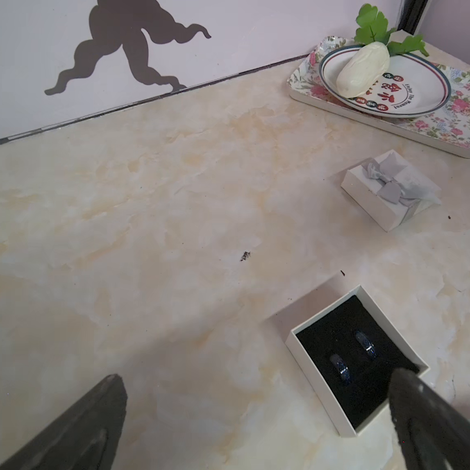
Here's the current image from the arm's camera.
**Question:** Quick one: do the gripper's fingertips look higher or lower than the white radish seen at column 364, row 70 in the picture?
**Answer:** lower

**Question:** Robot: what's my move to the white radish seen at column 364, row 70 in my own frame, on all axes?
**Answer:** right 15.9 cm / up 10.7 cm / forward 39.2 cm

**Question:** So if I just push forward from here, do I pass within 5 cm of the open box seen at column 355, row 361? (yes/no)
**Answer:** no

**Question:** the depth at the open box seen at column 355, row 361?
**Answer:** 20.3 cm

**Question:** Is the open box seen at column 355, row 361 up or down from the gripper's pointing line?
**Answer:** down

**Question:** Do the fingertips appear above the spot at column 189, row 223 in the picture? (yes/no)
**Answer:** no

